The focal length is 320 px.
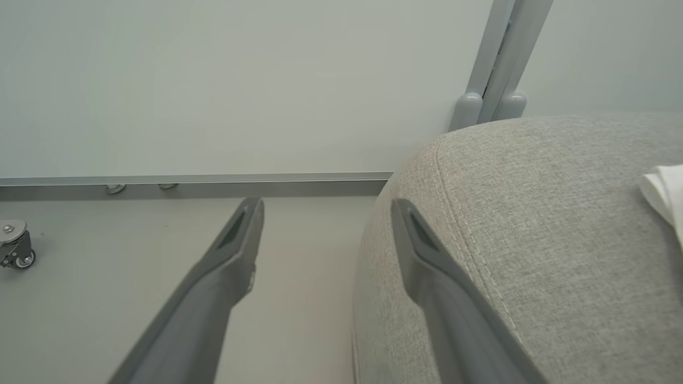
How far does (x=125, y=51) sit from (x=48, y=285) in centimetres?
39.5

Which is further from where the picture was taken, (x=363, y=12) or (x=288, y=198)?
(x=288, y=198)

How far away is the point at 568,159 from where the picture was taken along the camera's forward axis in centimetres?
19.6

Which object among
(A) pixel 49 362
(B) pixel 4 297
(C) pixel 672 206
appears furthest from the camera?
(B) pixel 4 297

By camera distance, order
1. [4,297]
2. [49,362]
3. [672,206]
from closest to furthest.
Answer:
[672,206], [49,362], [4,297]

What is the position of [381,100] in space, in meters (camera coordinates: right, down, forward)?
(0.061, -0.141, 0.494)

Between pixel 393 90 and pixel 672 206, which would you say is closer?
pixel 672 206

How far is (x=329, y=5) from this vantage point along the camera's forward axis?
0.395 metres

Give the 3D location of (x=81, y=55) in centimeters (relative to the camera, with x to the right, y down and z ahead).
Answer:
(-36.0, -19.0, 40.0)

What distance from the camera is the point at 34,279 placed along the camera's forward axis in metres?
0.479

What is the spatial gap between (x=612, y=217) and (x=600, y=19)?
42.6 cm

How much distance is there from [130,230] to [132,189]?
11.8cm

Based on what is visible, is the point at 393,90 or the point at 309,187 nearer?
the point at 393,90

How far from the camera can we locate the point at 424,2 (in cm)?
40.5

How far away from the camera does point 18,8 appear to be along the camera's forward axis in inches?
13.83

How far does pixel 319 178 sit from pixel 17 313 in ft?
1.714

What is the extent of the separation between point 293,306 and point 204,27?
410mm

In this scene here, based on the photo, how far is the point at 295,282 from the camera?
506 mm

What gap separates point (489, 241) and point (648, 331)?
0.067 metres

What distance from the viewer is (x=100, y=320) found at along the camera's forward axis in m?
0.442

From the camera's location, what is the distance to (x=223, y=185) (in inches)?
25.87

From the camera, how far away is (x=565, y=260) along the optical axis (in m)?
0.151

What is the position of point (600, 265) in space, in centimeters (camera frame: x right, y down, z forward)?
(11.2, 3.2, 14.5)
